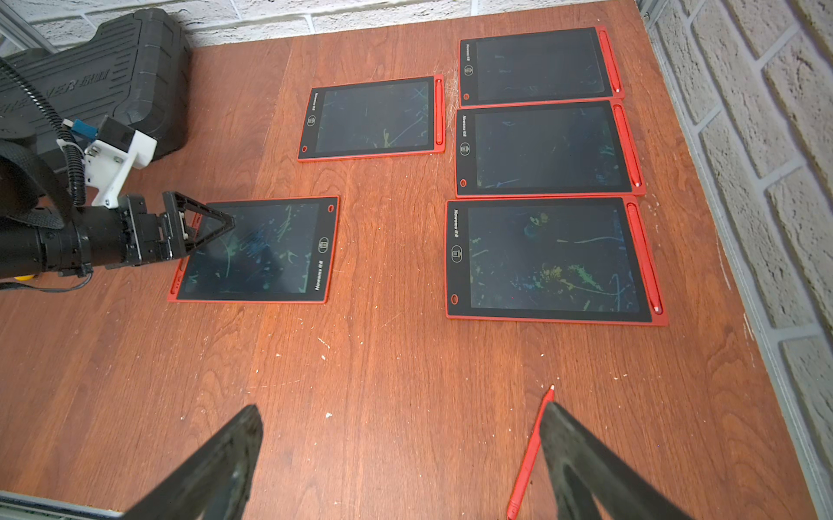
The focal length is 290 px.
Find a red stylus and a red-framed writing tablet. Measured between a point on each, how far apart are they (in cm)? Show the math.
Red stylus: at (532, 450), depth ≈ 27.3 cm
Red-framed writing tablet: at (257, 249), depth ≈ 38.3 cm
Gap in the image plane ≈ 35.9 cm
Depth gap = 38.3 − 27.3 = 11.0 cm
Total distance = √(gap in the image plane² + depth gap²) = √(35.9² + 11.0²) = 37.5 cm
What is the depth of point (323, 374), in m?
0.321
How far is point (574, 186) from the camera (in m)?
0.366
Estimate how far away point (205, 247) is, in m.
0.394
